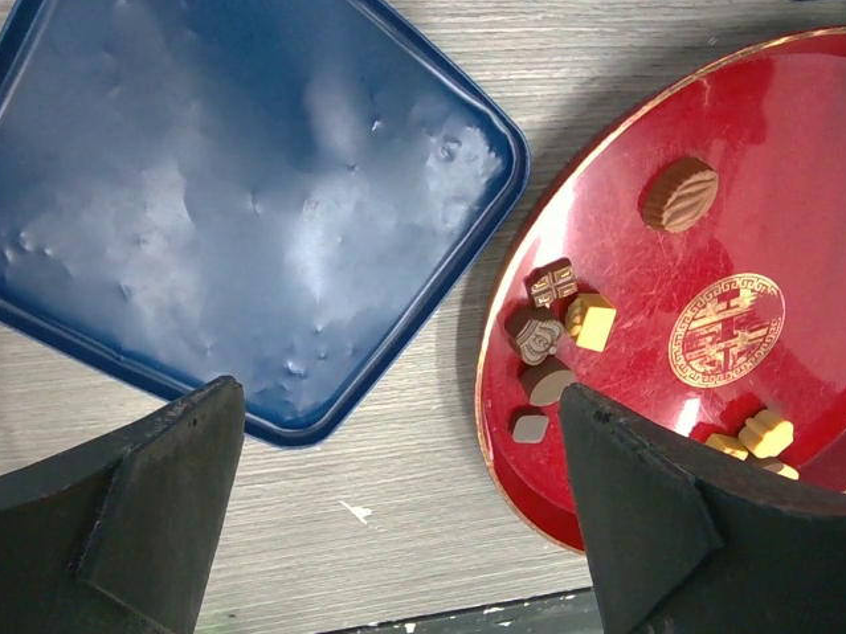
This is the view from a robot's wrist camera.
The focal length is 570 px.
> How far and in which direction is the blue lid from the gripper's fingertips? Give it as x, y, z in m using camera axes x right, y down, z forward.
(-0.069, -0.075, 0.083)
